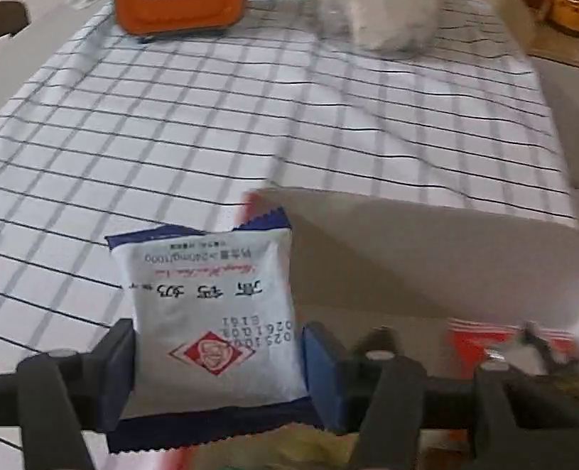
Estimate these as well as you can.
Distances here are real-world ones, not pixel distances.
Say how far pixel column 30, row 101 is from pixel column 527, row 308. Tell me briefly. Around 0.589 m.
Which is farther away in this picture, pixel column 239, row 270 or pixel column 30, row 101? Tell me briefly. pixel column 30, row 101
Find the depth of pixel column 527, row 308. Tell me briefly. About 0.386 m from the camera.
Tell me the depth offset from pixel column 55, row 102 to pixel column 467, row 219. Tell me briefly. Close to -0.246 m.
